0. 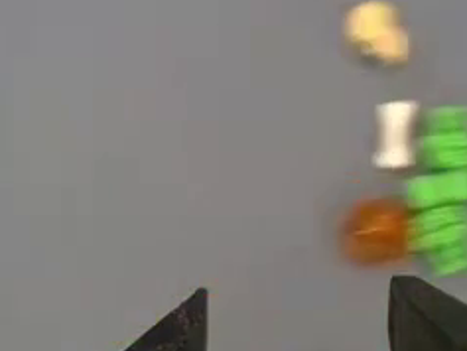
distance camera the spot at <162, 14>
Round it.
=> 25 cm
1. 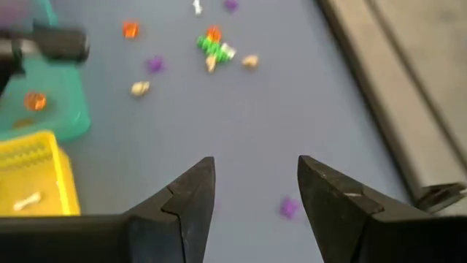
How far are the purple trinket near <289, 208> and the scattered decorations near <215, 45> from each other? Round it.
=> 26 cm
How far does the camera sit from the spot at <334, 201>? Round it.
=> 7 cm
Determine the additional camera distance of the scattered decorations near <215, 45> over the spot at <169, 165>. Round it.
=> 6 cm
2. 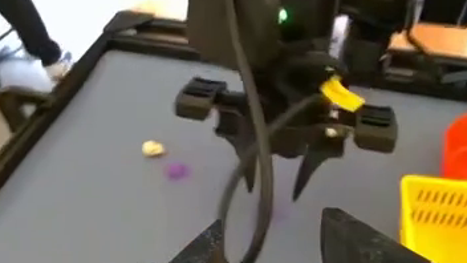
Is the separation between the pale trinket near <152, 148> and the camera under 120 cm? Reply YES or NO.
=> YES
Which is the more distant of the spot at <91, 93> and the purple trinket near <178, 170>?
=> the spot at <91, 93>
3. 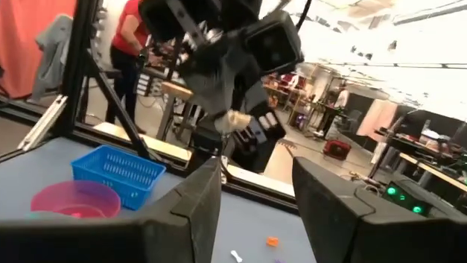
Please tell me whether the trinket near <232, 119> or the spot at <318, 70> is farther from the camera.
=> the spot at <318, 70>
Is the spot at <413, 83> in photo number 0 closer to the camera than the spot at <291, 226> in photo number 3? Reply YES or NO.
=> YES
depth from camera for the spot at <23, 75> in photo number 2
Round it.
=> 204 cm
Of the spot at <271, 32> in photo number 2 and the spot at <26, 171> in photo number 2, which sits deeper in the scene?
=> the spot at <26, 171> in photo number 2
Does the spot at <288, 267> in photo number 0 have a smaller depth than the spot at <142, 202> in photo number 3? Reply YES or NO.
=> YES
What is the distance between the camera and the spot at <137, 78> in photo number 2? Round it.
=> 59 cm
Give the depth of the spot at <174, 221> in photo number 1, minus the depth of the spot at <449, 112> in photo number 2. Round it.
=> -47 cm
